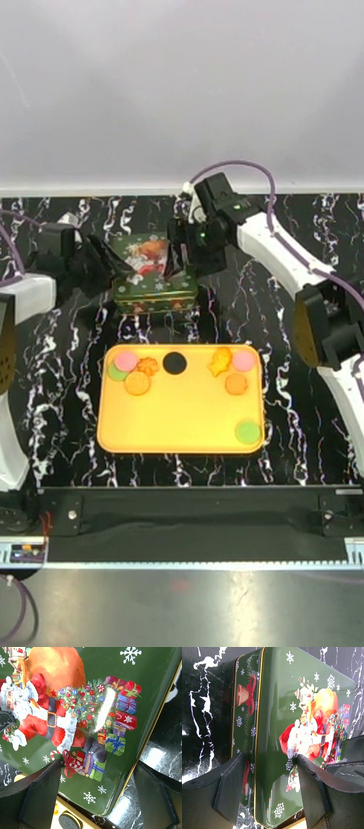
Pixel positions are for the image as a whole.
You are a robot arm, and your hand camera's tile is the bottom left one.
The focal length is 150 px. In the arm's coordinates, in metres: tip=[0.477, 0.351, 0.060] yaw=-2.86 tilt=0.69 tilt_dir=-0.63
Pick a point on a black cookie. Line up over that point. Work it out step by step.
Black cookie: at (68, 824)
Going straight down, the gripper lands at: (96, 762)
Offset right in the image: about -0.080 m
Offset up in the image: about -0.157 m
Image right, in the arm's axes = (cos(yaw), sin(yaw)) = (cos(-2.86), sin(-2.86)) = (-0.961, -0.278)
Image up, in the arm's axes = (-sin(yaw), cos(yaw)) = (0.278, -0.961)
Move = offset right * image right + offset up * image up = -0.080 * (-0.961, -0.278) + (-0.157) * (0.278, -0.961) = (0.033, 0.173) m
New position = tip + move = (0.477, 0.351) + (0.033, 0.173) = (0.510, 0.524) m
Distance to move = sqrt(0.033^2 + 0.173^2) = 0.176 m
Lined up to begin with (within 0.02 m)? 0.176 >= 0.02, so no
